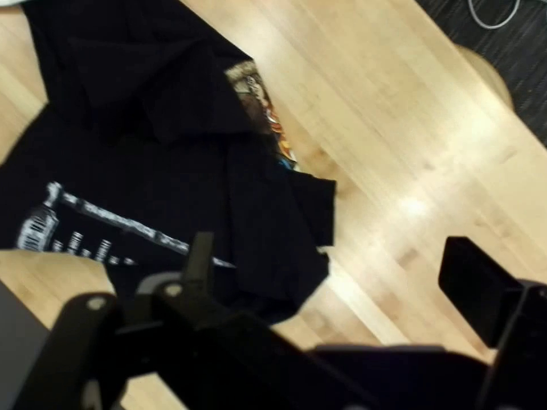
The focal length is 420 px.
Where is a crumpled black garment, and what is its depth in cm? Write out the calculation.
Position in the image: (161, 154)
Opposite edges: (38, 116), (334, 201)
Size in pixels = √((334 − 38)² + (201 − 116)²) = 308 px
Physical size ≈ 35.4 cm
Depth = focal length × physical size ÷ size in pixels = 420 × 35.4 ÷ 308 = 48.3 cm
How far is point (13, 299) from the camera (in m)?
1.52
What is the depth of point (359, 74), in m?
0.47
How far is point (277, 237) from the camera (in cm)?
44.5
